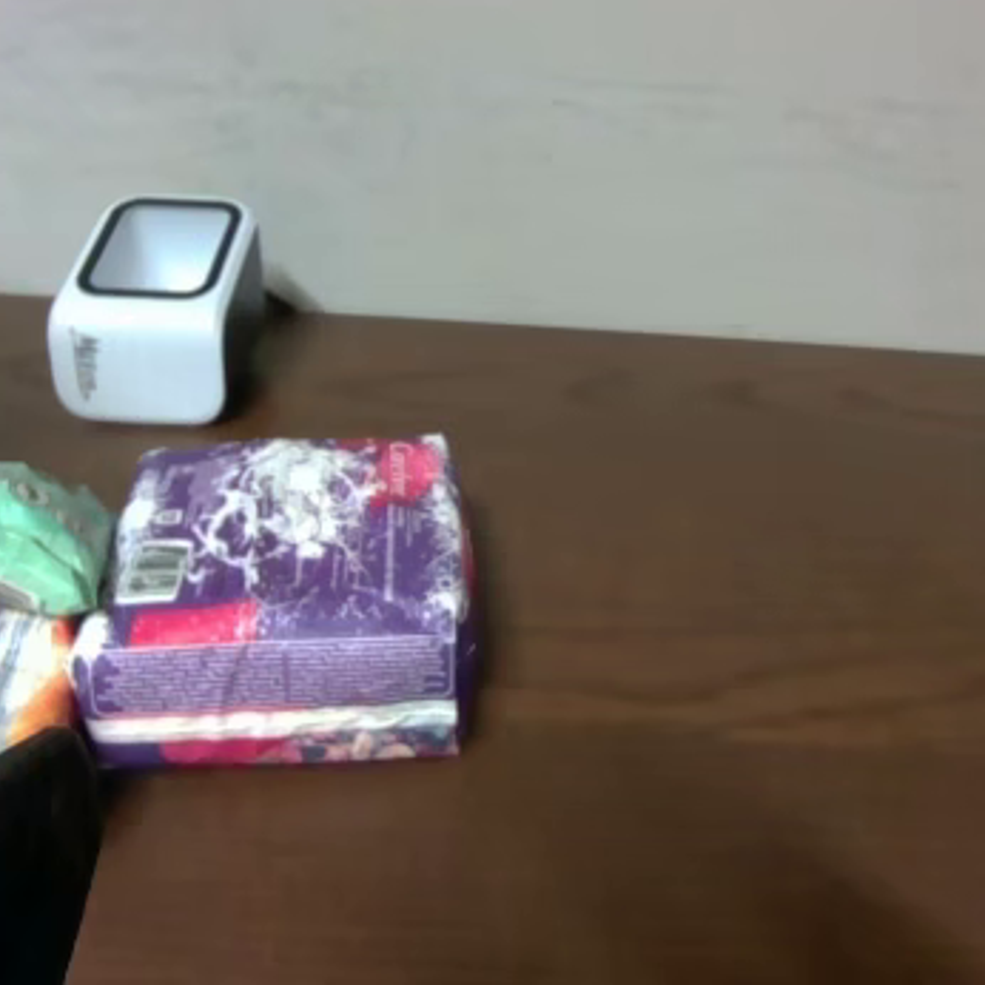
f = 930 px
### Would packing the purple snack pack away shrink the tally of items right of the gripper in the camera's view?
No.

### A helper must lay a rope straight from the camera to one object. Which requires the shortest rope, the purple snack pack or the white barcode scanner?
The purple snack pack.

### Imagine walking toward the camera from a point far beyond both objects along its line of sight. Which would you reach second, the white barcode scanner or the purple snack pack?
The purple snack pack.

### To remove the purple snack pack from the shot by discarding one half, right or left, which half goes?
Left.

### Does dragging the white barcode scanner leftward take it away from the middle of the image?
Yes.

